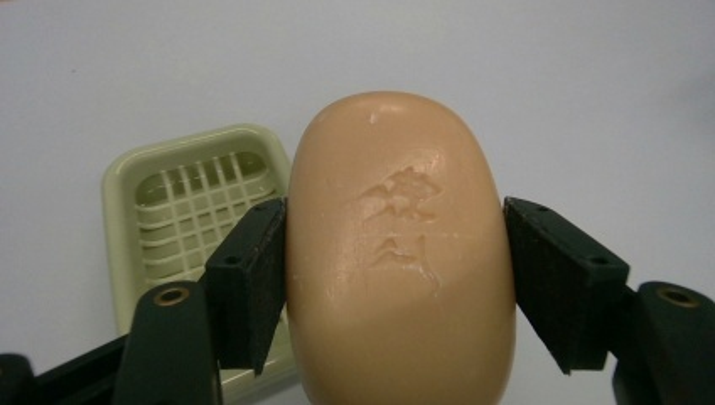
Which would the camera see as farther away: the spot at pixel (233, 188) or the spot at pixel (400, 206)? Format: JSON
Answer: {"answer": "spot at pixel (233, 188)"}
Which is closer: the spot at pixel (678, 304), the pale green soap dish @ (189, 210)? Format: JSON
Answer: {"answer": "spot at pixel (678, 304)"}
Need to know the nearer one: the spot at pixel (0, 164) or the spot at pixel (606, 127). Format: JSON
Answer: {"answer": "spot at pixel (0, 164)"}
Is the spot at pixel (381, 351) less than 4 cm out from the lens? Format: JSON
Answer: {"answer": false}
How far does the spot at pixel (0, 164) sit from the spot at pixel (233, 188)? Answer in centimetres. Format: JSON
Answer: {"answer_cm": 13.8}
